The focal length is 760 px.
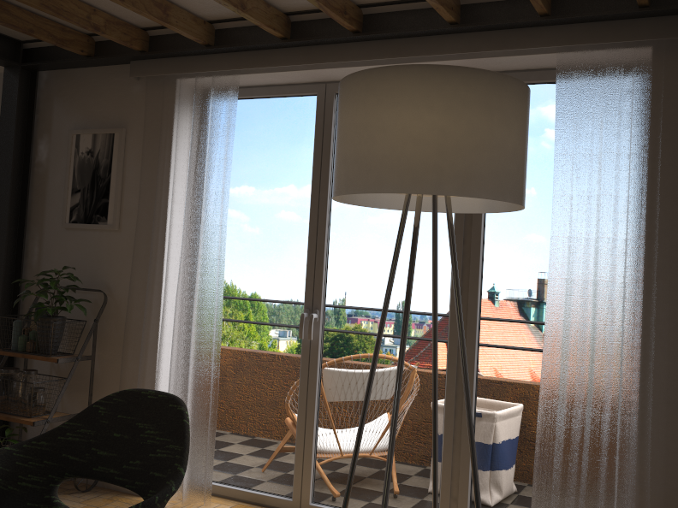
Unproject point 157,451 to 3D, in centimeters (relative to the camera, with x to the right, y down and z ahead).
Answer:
(-56, 61, 237)

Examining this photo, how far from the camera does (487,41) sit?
3284mm

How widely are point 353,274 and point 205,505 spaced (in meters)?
1.37

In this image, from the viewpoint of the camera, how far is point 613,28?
120 inches

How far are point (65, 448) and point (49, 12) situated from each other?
2.06 metres

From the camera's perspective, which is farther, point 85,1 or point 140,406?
point 85,1

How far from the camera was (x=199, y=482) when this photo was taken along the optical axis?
390 cm

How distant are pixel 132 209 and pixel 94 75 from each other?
33.5 inches

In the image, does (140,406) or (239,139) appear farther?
(239,139)

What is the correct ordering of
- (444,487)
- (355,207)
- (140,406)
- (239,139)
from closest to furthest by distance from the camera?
(140,406) < (444,487) < (355,207) < (239,139)

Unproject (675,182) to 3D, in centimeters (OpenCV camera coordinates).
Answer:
(133, -28, 298)

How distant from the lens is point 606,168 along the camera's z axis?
306cm

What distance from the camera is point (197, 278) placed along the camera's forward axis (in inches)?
154

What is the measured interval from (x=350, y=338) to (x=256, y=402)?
663 mm

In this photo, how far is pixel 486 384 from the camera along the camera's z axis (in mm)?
3547

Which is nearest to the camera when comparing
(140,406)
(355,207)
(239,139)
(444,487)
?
(140,406)

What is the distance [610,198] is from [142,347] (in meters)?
2.48

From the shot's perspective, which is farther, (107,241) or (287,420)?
(107,241)

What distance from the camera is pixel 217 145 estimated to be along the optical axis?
396cm

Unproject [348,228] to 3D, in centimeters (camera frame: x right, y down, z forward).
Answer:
(5, -13, 390)

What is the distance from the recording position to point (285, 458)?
401 cm

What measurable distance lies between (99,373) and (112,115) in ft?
4.78

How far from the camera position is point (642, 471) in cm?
301
